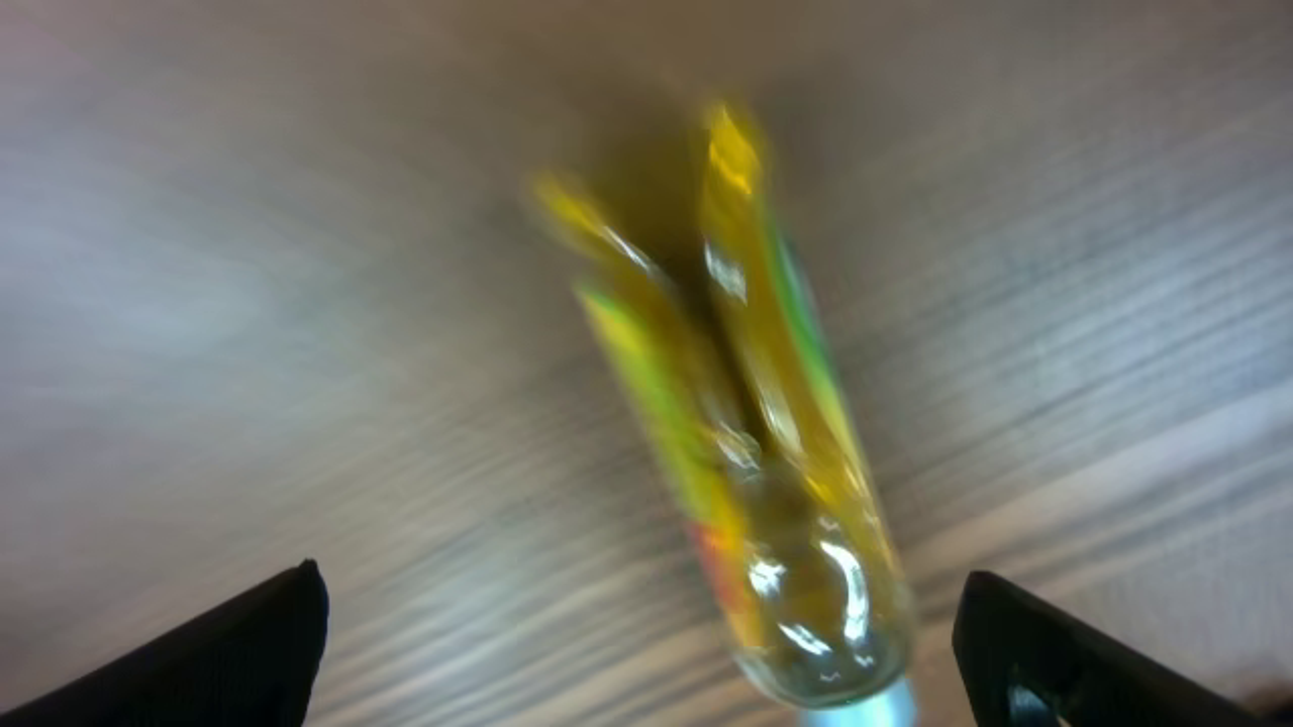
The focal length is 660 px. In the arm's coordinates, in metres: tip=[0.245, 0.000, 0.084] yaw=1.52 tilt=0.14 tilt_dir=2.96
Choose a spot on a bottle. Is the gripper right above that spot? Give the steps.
Bottle: at (815, 548)
Spot straight below the gripper: (634, 392)
Error right in the image ≈ 0.039 m
Error up in the image ≈ -0.017 m
Image right, in the arm's axes = (cos(yaw), sin(yaw)) = (cos(1.52), sin(1.52)) = (0.051, 0.999)
Image up, in the arm's axes = (-sin(yaw), cos(yaw)) = (-0.999, 0.051)
Move = error right × image right + error up × image up = 0.039 × (0.051, 0.999) + (-0.017) × (-0.999, 0.051) = (0.019, 0.038) m
New position = tip + move = (0.245, 0.000) + (0.019, 0.038) = (0.264, 0.038) m
Distance to move = √(0.019² + 0.038²) = 0.042 m
Lined up (within 0.02 m)? 0.042 ≥ 0.02, so no
